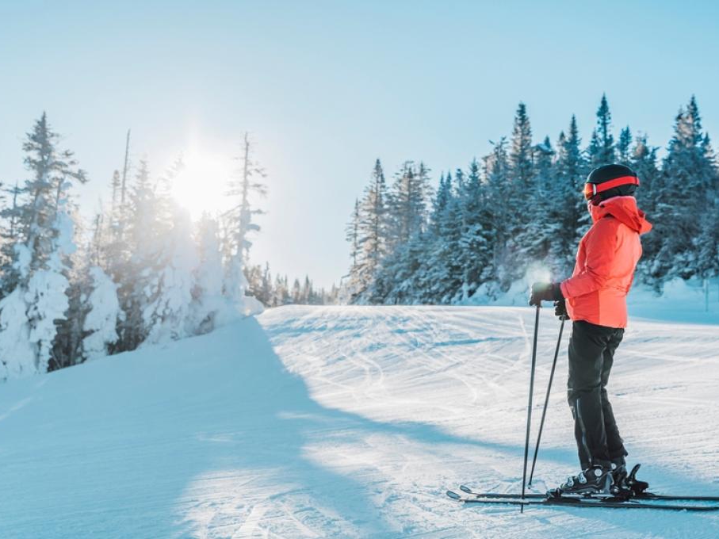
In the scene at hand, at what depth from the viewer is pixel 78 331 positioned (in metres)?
24.6

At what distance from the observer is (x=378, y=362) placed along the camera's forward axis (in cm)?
1330

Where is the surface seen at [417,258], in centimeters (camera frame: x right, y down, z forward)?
(474, -87, 4312)

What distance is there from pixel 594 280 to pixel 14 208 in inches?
1094

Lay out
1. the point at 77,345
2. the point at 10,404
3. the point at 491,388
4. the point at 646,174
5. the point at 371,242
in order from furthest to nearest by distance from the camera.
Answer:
the point at 371,242
the point at 646,174
the point at 77,345
the point at 10,404
the point at 491,388

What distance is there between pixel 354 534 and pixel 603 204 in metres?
2.48

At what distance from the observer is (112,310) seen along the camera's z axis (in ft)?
79.7

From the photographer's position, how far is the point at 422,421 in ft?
22.1

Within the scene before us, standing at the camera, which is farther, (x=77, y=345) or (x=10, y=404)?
(x=77, y=345)

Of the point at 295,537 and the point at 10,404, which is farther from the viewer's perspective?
the point at 10,404

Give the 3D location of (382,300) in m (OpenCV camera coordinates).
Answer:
(1.99, 2.63, 45.53)

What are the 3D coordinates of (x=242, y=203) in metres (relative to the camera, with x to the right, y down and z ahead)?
(-6.79, -3.86, 31.04)

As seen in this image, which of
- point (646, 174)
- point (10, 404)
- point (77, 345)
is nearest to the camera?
point (10, 404)

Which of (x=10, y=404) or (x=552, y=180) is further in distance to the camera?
(x=552, y=180)

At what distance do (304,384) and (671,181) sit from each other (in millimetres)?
27048

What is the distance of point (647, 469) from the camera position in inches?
149

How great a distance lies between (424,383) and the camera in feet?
34.1

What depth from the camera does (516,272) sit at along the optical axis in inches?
1367

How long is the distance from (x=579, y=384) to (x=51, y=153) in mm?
28272

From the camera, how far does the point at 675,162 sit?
31.9m

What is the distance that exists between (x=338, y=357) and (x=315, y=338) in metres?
3.08

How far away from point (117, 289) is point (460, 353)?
20855 mm

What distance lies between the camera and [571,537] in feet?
8.86
